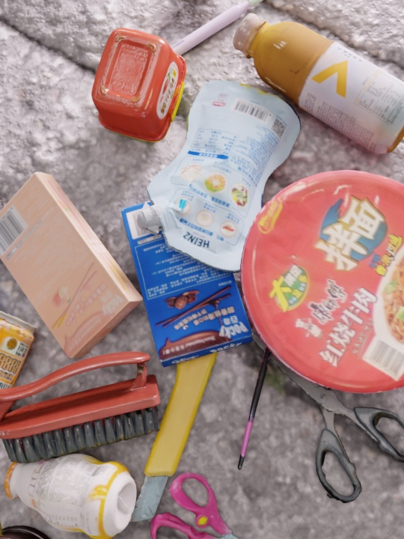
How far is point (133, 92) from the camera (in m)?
0.619
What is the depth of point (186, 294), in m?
0.618
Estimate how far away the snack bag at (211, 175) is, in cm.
63.6
